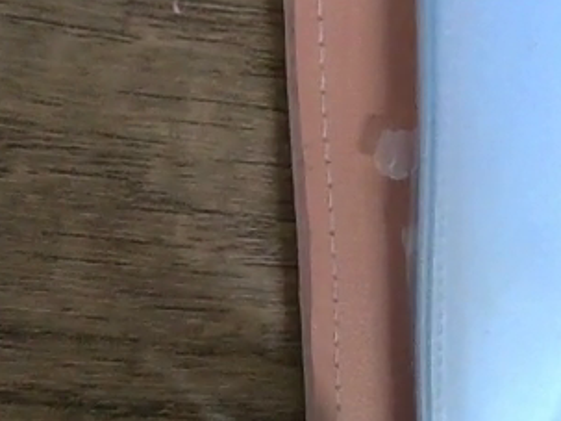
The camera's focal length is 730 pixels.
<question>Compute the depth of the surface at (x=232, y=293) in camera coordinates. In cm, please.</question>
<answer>Depth: 9.5 centimeters.</answer>
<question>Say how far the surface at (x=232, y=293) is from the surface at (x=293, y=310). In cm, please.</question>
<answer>About 0.9 centimeters, straight-line.</answer>
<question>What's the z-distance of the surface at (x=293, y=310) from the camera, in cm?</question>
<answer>Depth: 9.8 centimeters.</answer>
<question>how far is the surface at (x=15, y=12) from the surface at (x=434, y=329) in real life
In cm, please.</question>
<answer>Approximately 6.5 centimeters.</answer>
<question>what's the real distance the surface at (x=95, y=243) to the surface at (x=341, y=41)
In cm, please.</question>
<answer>Somewhere around 4.0 centimeters.</answer>
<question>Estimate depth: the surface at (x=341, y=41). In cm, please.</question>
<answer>About 9.4 centimeters.</answer>
